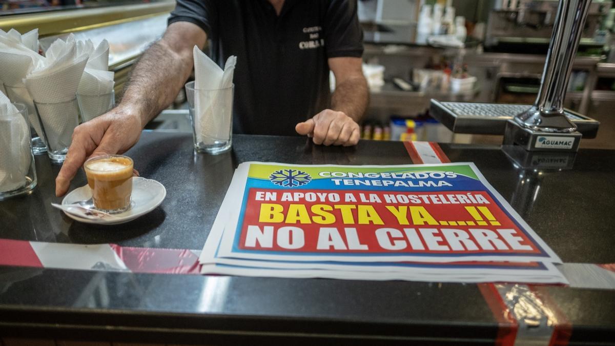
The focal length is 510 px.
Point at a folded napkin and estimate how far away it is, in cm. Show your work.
Location: (58, 89)
Opposite edges: (53, 149), (61, 39)
Span in pixels = sqrt((61 - 53)^2 + (149 - 39)^2) = 110 px
True span: about 16.2 cm
Distance from the camera = focal length * true span / span in pixels = 510 * 16.2 / 110 = 75.1 cm
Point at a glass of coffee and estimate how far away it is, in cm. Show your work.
Location: (110, 182)
Opposite edges: (105, 155), (116, 213)
Span in pixels = sqrt((116 - 105)^2 + (213 - 155)^2) = 59 px
True span: about 7.0 cm
Distance from the camera = focal length * true span / span in pixels = 510 * 7.0 / 59 = 60.5 cm
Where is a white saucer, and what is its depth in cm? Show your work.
Location: (138, 198)
Opposite edges: (64, 212), (165, 195)
Span in pixels = sqrt((165 - 64)^2 + (212 - 195)^2) = 102 px
True span: about 13.0 cm
Distance from the camera = focal length * true span / span in pixels = 510 * 13.0 / 102 = 65.0 cm
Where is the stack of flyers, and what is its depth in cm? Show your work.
Location: (374, 226)
Opposite edges: (216, 216), (558, 258)
Span in pixels = sqrt((558 - 216)^2 + (258 - 216)^2) = 345 px
True span: about 41.0 cm
Distance from the camera = focal length * true span / span in pixels = 510 * 41.0 / 345 = 60.6 cm
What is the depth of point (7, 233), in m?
0.59
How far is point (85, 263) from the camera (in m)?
0.54
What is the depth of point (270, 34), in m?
1.23
